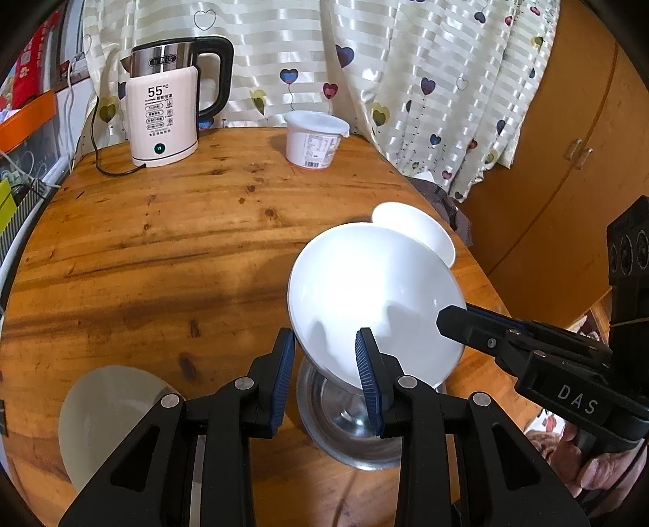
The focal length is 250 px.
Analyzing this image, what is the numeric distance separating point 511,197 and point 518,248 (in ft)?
0.68

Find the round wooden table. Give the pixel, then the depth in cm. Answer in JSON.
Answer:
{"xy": [162, 251], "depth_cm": 25.1}

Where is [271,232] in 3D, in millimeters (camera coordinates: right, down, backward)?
(-64, -50, -310)

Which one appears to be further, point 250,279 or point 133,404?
point 250,279

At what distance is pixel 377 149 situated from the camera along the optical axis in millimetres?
602

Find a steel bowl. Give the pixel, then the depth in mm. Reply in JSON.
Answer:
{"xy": [349, 430], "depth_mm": 178}

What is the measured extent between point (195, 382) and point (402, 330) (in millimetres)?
175

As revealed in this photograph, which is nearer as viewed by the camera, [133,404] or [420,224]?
[133,404]

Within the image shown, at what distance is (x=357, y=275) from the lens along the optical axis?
6.68 inches

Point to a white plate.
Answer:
(110, 418)

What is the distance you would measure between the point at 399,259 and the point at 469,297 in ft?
0.73

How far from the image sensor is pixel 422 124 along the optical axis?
0.73m

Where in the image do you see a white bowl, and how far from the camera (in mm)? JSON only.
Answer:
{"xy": [373, 300], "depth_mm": 175}

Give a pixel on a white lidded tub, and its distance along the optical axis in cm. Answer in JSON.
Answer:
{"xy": [314, 140], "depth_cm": 37.9}

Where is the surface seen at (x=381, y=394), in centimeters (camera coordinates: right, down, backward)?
(1.9, 4.0, -7.4)

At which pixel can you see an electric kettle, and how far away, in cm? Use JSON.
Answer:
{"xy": [166, 110], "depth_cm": 28.7}

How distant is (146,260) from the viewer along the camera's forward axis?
23.8 cm

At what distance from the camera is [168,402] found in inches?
2.46

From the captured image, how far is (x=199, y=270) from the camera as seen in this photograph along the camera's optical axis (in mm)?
250

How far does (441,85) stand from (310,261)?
34.69 inches

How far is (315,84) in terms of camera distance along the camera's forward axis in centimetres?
52.0

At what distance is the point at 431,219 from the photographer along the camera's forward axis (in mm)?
305

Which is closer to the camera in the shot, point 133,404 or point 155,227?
point 133,404
